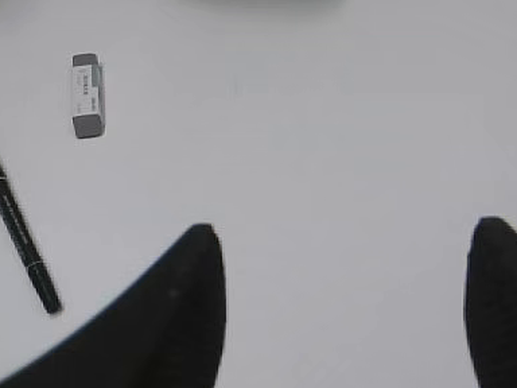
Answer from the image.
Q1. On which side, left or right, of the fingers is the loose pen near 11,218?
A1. It's left for the loose pen near 11,218.

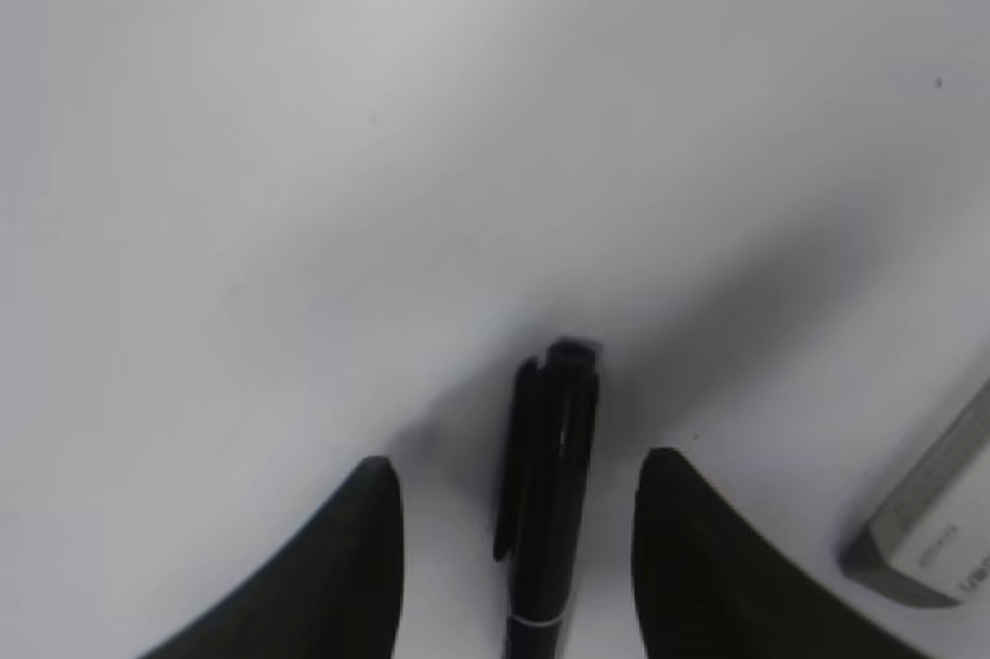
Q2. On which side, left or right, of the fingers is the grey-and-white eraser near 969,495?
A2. It's right for the grey-and-white eraser near 969,495.

